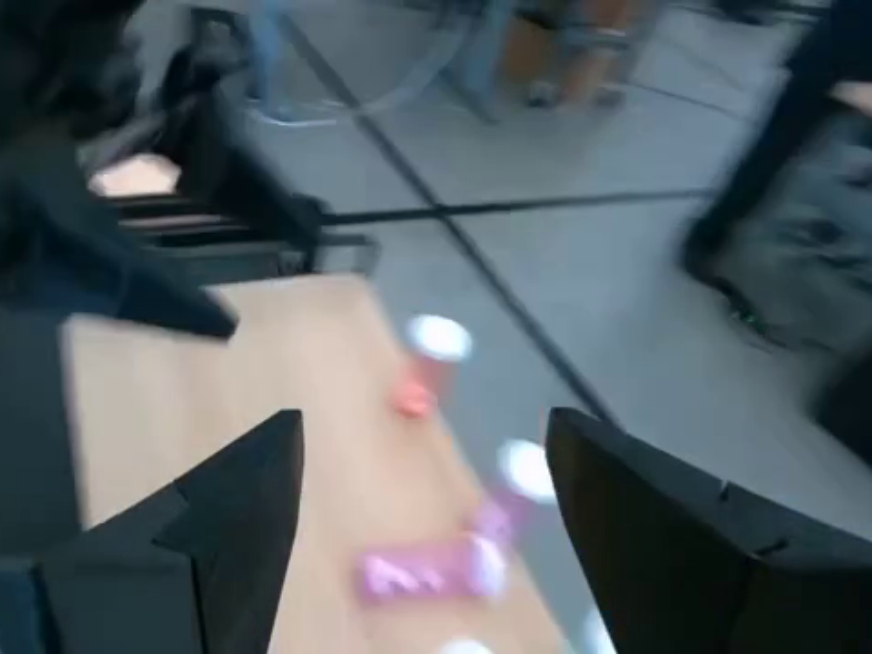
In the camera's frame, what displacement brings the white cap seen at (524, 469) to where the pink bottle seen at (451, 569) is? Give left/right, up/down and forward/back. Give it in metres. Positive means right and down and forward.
[-0.030, 0.055, 0.023]
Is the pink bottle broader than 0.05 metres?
no
